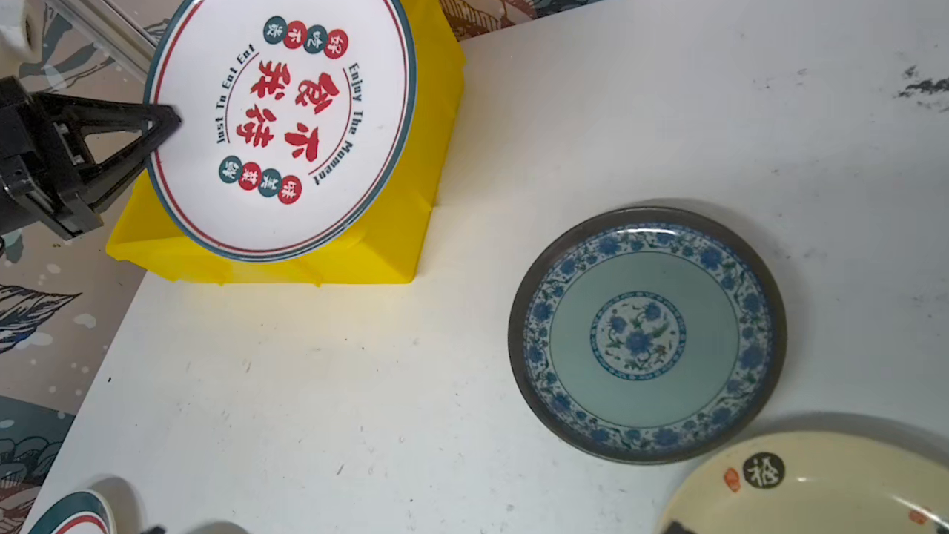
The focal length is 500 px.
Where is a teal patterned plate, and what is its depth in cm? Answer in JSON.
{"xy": [648, 307], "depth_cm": 31.0}
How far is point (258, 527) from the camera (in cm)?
39.5
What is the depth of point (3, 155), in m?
0.272
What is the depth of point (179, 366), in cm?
54.5
